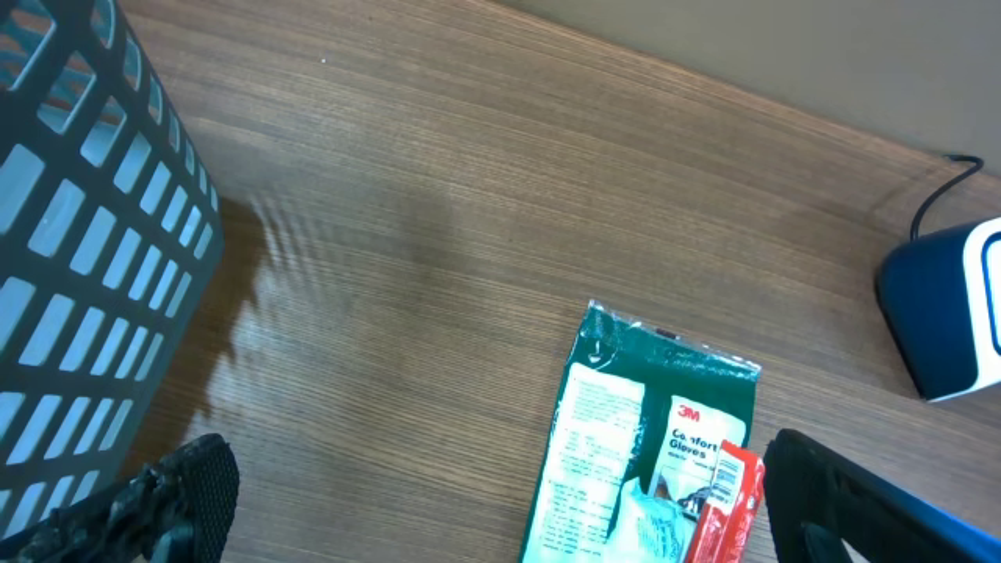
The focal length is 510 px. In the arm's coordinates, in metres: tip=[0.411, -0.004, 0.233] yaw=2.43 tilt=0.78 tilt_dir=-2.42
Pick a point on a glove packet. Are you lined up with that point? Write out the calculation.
Glove packet: at (649, 446)
Going straight down, the gripper lands at: (447, 452)
Offset right in the picture ≈ 0.129 m
Offset up in the picture ≈ 0.005 m
Picture right, in the arm's axes = (cos(yaw), sin(yaw)) = (cos(2.43), sin(2.43)) = (-0.757, 0.653)
Picture up, in the arm's axes = (-sin(yaw), cos(yaw)) = (-0.653, -0.757)
Move = offset right × picture right + offset up × picture up = 0.129 × (-0.757, 0.653) + 0.005 × (-0.653, -0.757) = (-0.101, 0.080) m
New position = tip + move = (0.411, -0.004) + (-0.101, 0.080) = (0.310, 0.076) m
Distance to move = √((-0.101)² + 0.080²) = 0.129 m
Lined up (within 0.02 m)? 0.129 ≥ 0.02, so no
